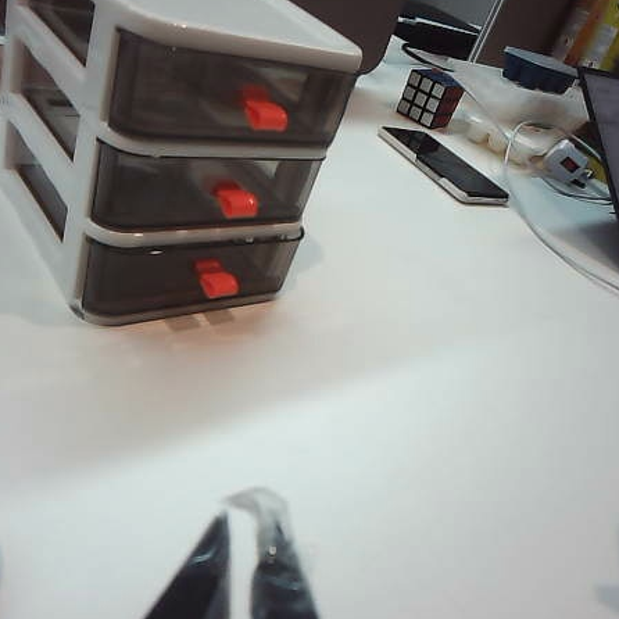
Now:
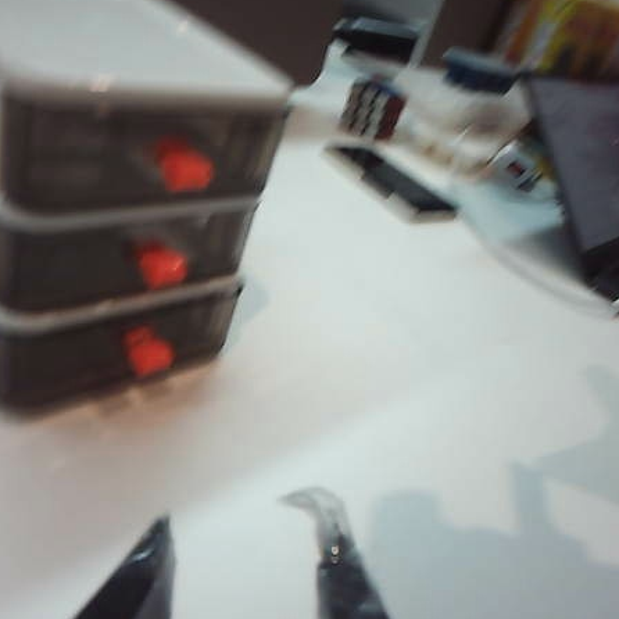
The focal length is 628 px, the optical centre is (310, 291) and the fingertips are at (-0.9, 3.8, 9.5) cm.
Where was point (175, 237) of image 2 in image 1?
[248, 180]
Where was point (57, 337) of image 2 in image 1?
[142, 254]
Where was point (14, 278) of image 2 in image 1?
[109, 197]
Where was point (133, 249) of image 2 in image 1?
[211, 184]
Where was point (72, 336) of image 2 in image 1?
[154, 255]
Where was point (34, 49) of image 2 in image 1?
out of view
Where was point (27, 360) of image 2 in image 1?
[113, 272]
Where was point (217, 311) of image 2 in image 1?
[279, 252]
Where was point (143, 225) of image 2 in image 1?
[221, 164]
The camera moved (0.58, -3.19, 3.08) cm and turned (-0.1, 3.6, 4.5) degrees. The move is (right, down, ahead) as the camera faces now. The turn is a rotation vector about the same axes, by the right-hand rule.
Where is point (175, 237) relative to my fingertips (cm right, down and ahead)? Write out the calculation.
In image 1: (248, 180)
Lens distortion: small
With the camera's turn undone = (248, 180) rotated by (0.1, -3.6, -4.5) degrees = (199, 185)
Parallax in y = 185 − 237 = -52 px
Pixels from centre = 185 − 291 = -106 px
Depth = (focal length × move down − pixels from centre × move ahead) ÷ parallax = (628 × (-3.19) − (-106) × 3.08) ÷ (-52) = (-2003.32 − (-326.48)) ÷ (-52) = -1676.84 ÷ (-52) = 32.2 cm
Right of the camera = (x − centre x) × depth ÷ focal length = (175 − 310) × 32.2 ÷ 628 = -6.9 cm
Down from the camera = (y − centre y) × depth ÷ focal length = (237 − 291) × 32.2 ÷ 628 = -2.8 cm
Offset = (right, down, depth) − fingertips = (-6.9, -2.8, 32.2) − (-0.9, 3.8, 9.5) = (-6.0, -6.6, 22.7) cm
Between the fingers? no
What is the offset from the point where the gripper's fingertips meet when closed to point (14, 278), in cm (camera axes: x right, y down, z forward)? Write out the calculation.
In image 1: (109, 197)
Lens distortion: small
With the camera's turn undone = (109, 197) rotated by (0.1, -3.6, -4.5) degrees = (57, 212)
Parallax in y = 212 − 278 = -66 px
Pixels from centre = 212 − 291 = -79 px
Depth = (focal length × move down − pixels from centre × move ahead) ÷ parallax = (628 × (-3.19) − (-79) × 3.08) ÷ (-66) = (-2003.32 − (-243.32)) ÷ (-66) = -1760 ÷ (-66) = 26.7 cm
Right of the camera = (x − centre x) × depth ÷ focal length = (14 − 310) × 26.7 ÷ 628 = -12.6 cm
Down from the camera = (y − centre y) × depth ÷ focal length = (278 − 291) × 26.7 ÷ 628 = -0.6 cm
Offset = (right, down, depth) − fingertips = (-12.6, -0.6, 26.7) − (-0.9, 3.8, 9.5) = (-11.7, -4.4, 17.2) cm
Between the fingers? no
